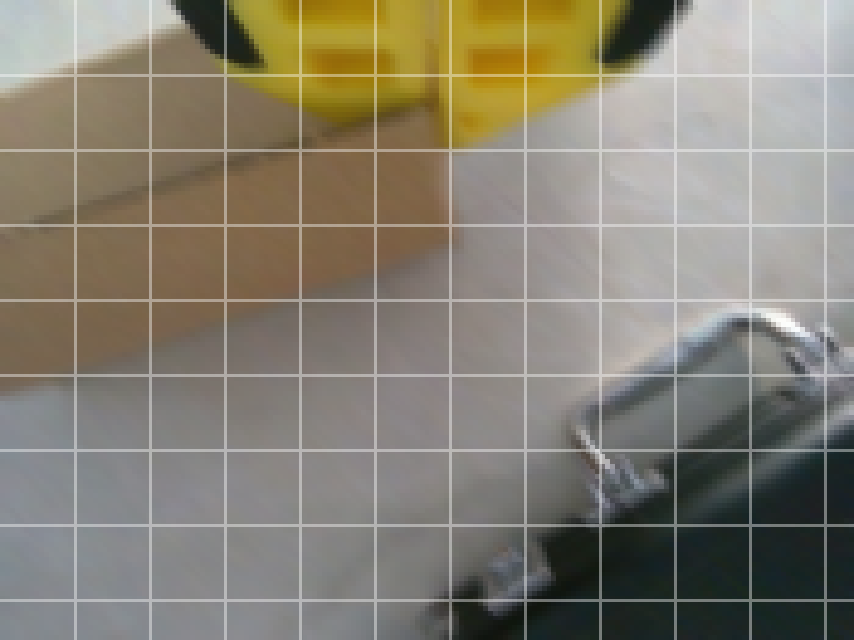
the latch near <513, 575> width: 0.03 meters
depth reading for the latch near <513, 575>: 0.19 meters
